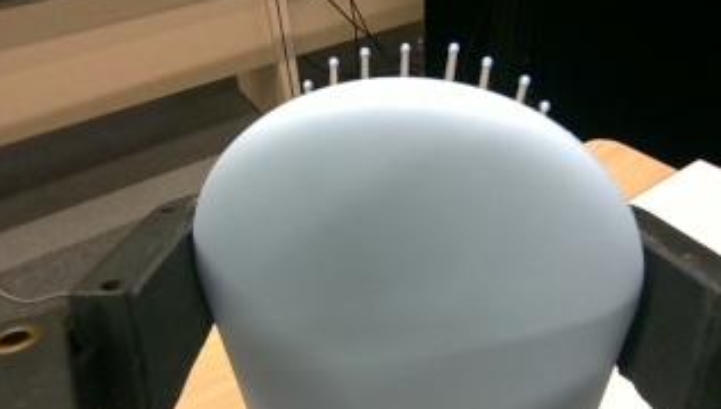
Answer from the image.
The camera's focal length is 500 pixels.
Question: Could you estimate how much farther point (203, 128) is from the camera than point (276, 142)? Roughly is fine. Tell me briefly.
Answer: Something like 189 cm.

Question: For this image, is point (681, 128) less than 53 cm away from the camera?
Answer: no

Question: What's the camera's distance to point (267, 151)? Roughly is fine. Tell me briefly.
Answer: Roughly 7 cm from the viewpoint.

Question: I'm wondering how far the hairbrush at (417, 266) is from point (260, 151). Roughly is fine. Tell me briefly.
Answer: Looks like 3 cm.

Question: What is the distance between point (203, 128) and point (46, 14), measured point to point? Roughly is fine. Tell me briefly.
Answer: Around 79 cm, point to point.

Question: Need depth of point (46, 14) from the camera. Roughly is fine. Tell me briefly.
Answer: Somewhere near 121 cm.

